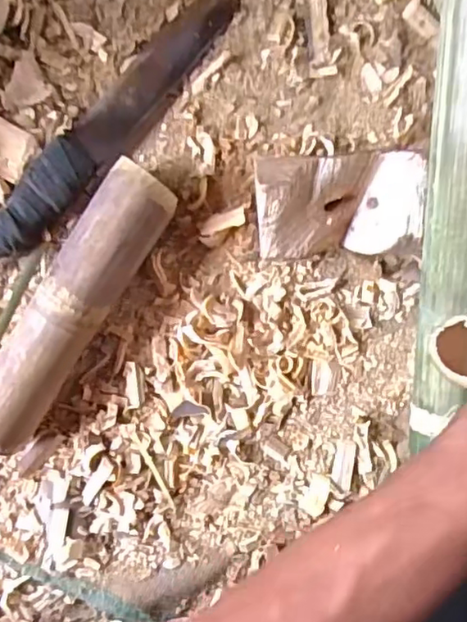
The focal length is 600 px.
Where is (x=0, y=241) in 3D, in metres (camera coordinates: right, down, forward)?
(-0.171, -0.049, 0.461)

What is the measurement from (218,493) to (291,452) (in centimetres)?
7.0

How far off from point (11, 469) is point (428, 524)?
36.2 centimetres

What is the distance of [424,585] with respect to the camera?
234 mm

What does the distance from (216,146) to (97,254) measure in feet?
0.42

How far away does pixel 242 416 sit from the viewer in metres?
0.48

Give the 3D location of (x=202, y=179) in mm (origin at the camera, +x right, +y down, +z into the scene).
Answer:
(-23, -100, 482)

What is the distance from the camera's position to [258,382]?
0.48m

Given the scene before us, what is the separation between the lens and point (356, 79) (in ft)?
1.58

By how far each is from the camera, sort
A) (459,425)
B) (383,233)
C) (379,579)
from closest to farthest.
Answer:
(379,579) → (459,425) → (383,233)

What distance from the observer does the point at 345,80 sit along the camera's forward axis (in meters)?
0.48

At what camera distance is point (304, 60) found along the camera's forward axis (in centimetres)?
47.8

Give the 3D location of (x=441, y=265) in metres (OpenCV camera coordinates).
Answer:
(0.139, -0.030, 0.404)

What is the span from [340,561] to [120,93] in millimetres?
370

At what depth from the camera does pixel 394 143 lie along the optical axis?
0.48 m

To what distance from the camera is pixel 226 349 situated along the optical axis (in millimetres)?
480

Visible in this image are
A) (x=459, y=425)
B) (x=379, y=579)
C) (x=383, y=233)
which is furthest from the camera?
(x=383, y=233)

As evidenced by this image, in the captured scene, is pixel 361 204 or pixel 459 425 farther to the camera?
pixel 361 204

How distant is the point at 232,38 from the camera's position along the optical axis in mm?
478

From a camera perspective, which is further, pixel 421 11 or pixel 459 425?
pixel 421 11

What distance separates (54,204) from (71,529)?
0.842ft

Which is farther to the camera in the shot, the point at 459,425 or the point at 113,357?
the point at 113,357

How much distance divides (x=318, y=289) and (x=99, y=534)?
27.0 cm
